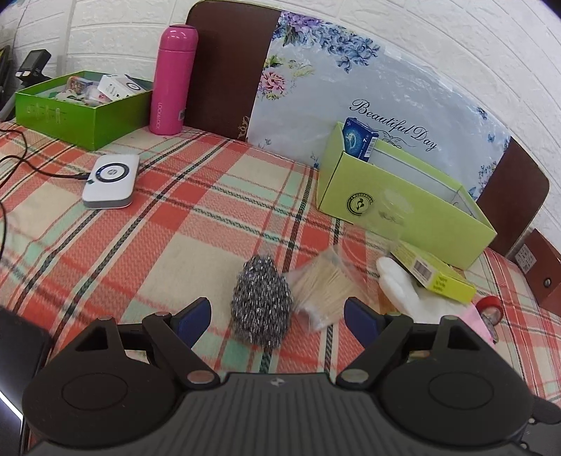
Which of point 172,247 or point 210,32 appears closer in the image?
point 172,247

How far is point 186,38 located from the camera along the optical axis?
29.8 cm

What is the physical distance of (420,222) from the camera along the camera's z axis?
0.315 metres

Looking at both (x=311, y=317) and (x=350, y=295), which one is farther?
(x=350, y=295)

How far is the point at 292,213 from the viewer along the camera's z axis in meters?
0.319

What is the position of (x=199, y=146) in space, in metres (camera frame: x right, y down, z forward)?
(-0.124, -0.147, 0.387)

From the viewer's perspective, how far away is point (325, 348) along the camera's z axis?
20.3 centimetres

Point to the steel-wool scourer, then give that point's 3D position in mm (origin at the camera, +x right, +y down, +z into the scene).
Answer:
(262, 309), at (-10, 49, 175)

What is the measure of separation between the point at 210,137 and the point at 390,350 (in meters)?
0.440

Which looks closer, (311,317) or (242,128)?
(311,317)

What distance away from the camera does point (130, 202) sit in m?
0.244

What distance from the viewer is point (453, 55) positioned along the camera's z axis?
296 millimetres

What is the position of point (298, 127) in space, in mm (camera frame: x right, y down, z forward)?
(38, -193, 425)

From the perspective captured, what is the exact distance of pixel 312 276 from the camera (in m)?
0.247

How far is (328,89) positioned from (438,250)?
1.016 feet

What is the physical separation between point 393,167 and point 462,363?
43.5cm

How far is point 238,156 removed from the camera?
0.395 m

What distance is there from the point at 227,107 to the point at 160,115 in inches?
4.82
